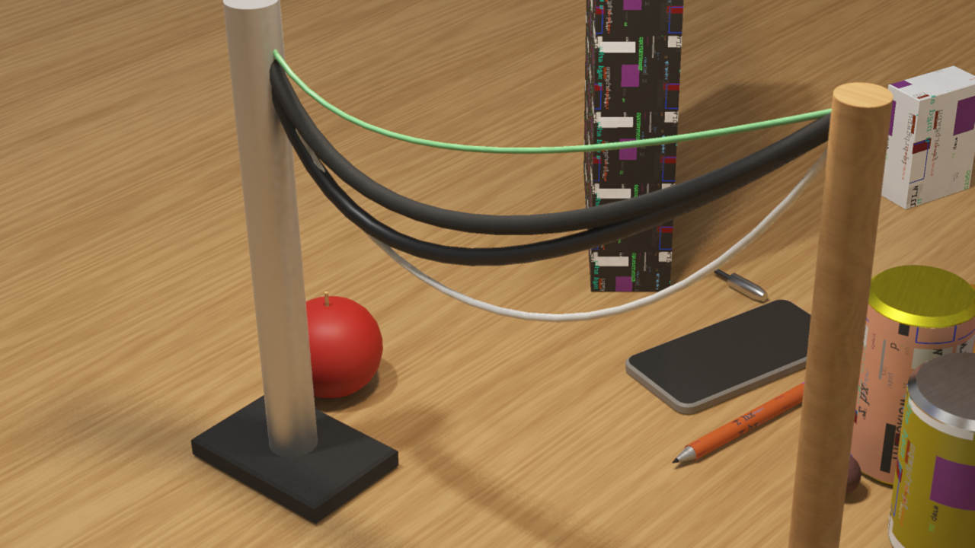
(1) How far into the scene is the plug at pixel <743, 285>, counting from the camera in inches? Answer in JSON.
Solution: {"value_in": 46.6}
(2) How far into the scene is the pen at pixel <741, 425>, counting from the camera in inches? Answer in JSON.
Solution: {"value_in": 40.9}
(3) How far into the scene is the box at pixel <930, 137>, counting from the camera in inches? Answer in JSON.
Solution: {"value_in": 50.0}
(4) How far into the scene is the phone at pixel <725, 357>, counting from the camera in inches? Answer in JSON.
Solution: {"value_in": 43.5}
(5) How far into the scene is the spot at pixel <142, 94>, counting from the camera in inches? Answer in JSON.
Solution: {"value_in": 59.2}
